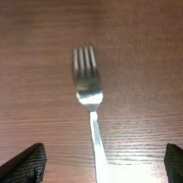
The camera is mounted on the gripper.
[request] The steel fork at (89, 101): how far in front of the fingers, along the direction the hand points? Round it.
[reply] roughly 3 inches
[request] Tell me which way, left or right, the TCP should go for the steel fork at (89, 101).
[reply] left
